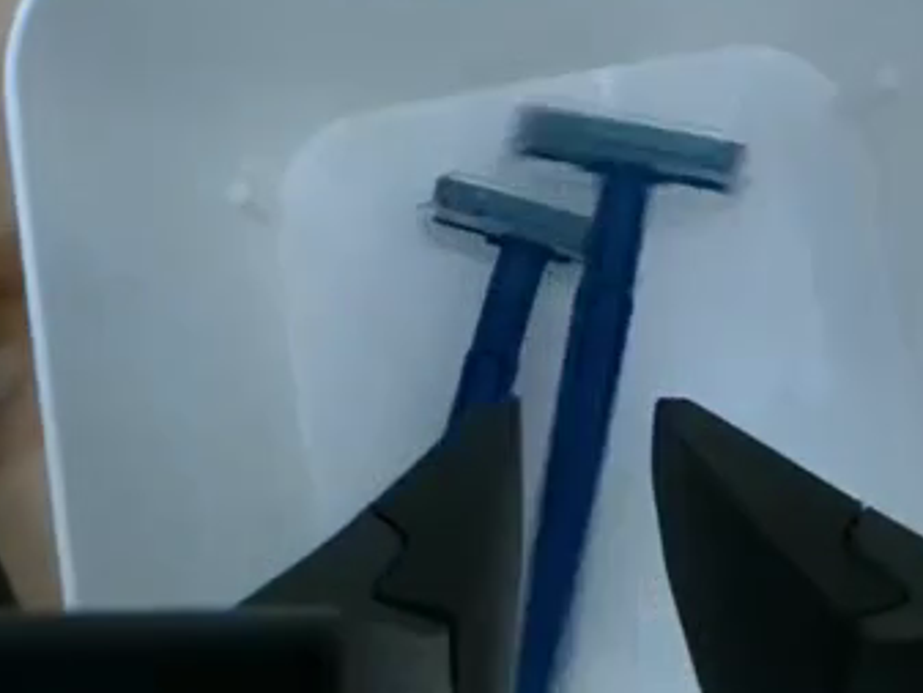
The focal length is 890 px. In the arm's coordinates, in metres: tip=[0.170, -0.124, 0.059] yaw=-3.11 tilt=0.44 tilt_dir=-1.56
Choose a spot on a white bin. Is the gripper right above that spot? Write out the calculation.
White bin: at (250, 89)
Going straight down, the gripper lands at: (562, 418)
Error right in the image ~ -0.058 m
Error up in the image ~ 0.061 m
Image right, in the arm's axes = (cos(yaw), sin(yaw)) = (cos(-3.11), sin(-3.11)) = (-1.000, -0.032)
Image up, in the arm's axes = (-sin(yaw), cos(yaw)) = (0.032, -1.000)
Move = error right * image right + error up * image up = -0.058 * (-1.000, -0.032) + 0.061 * (0.032, -1.000) = (0.060, -0.059) m
New position = tip + move = (0.170, -0.124) + (0.060, -0.059) = (0.230, -0.183) m
Length of the move = sqrt(0.060**2 + (-0.059)**2) = 0.084 m
Lined up (within 0.02 m)? 0.084 >= 0.02, so no
